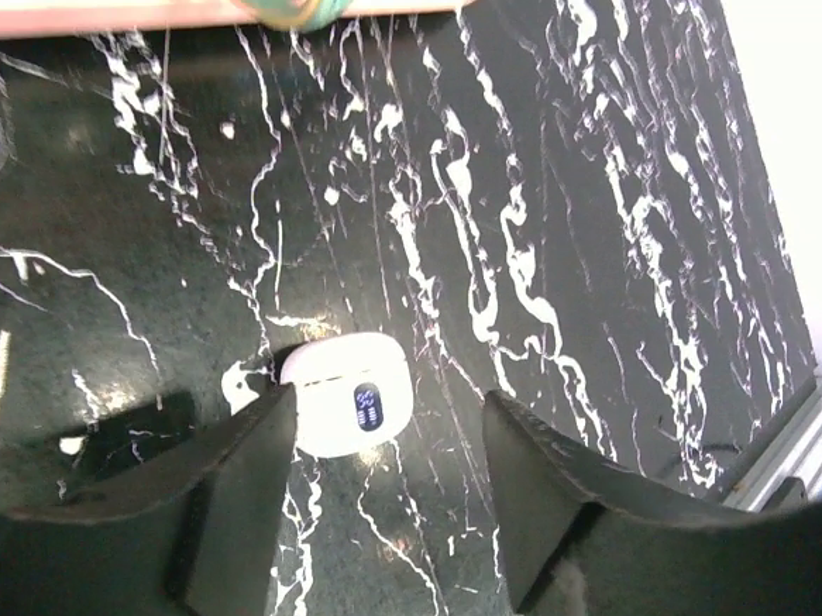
| forward gripper travel left to the small blue display (millimetres) | 27 |
| the charging case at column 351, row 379 sideways correction (millimetres; count right as positive) | -15 |
| approach-axis distance from the fingertips to the charging case (millimetres) | 36 |
| the small blue display offset left or right of the jaws (millimetres; count right as positive) | -8 |
